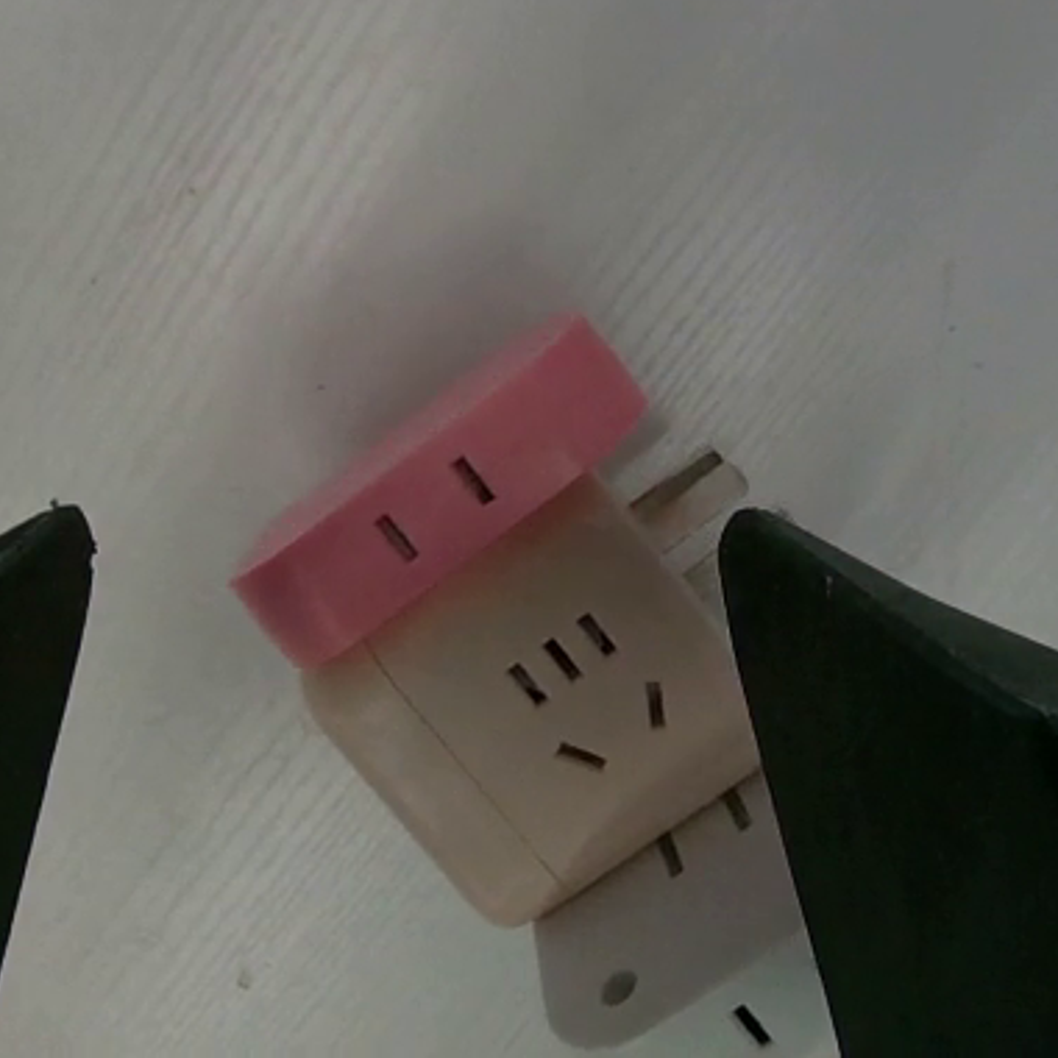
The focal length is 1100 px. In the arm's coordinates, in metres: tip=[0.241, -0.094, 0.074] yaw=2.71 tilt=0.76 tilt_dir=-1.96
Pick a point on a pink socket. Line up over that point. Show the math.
Pink socket: pixel (524, 424)
Spot straight below the gripper: (410, 510)
Error right in the image ≈ 0.017 m
Error up in the image ≈ 0.012 m
Image right, in the arm's axes = (cos(yaw), sin(yaw)) = (cos(2.71), sin(2.71)) = (-0.908, 0.418)
Image up, in the arm's axes = (-sin(yaw), cos(yaw)) = (-0.418, -0.908)
Move = error right × image right + error up × image up = 0.017 × (-0.908, 0.418) + 0.012 × (-0.418, -0.908) = (-0.020, -0.004) m
New position = tip + move = (0.241, -0.094) + (-0.020, -0.004) = (0.221, -0.098) m
Distance to move = √((-0.020)² + (-0.004)²) = 0.02040 m
Lined up before the move (within 0.02 m)? 0.02040 ≥ 0.02, so no
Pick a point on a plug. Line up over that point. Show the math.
Plug: pixel (508, 661)
Spot straight below the gripper: (410, 510)
Error right in the image ≈ 0.016 m
Error up in the image ≈ -0.025 m
Image right, in the arm's axes = (cos(yaw), sin(yaw)) = (cos(2.71), sin(2.71)) = (-0.908, 0.418)
Image up, in the arm's axes = (-sin(yaw), cos(yaw)) = (-0.418, -0.908)
Move = error right × image right + error up × image up = 0.016 × (-0.908, 0.418) + (-0.025) × (-0.418, -0.908) = (-0.004, 0.029) m
New position = tip + move = (0.241, -0.094) + (-0.004, 0.029) = (0.237, -0.065) m
Distance to move = √((-0.004)² + 0.029²) = 0.029 m
Lined up before the move (within 0.02 m)? 0.029 ≥ 0.02, so no
